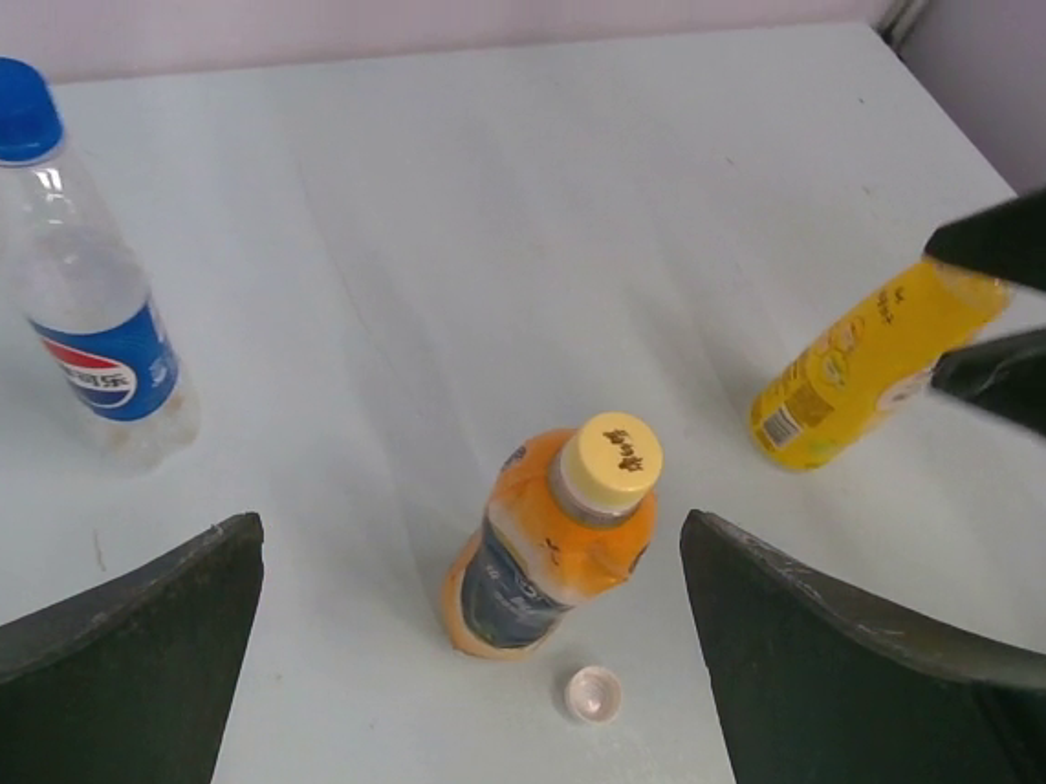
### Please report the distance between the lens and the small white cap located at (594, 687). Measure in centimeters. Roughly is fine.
41

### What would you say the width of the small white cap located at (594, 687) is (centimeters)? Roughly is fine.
3

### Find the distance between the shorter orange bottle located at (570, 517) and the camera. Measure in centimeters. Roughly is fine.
24

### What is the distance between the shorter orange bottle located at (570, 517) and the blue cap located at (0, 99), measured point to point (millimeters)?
232

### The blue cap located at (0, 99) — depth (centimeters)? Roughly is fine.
23

